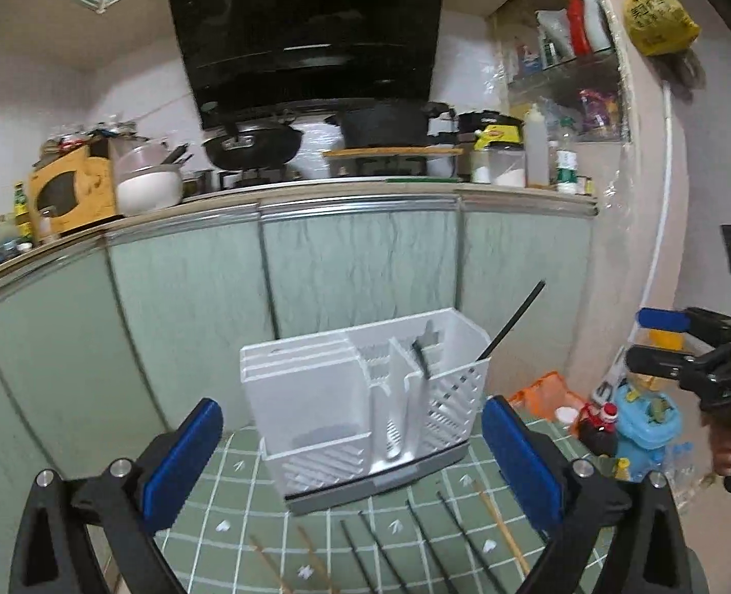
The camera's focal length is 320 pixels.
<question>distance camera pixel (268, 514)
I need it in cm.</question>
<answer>about 28.6cm</answer>
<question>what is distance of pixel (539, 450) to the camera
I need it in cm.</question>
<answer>about 7.2cm</answer>
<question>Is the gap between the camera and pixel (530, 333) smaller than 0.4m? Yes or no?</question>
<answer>no</answer>
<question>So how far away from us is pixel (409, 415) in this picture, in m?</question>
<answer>about 0.296m</answer>
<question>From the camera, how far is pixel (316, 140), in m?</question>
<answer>about 1.113m</answer>
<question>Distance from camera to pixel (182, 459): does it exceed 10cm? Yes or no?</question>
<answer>no</answer>
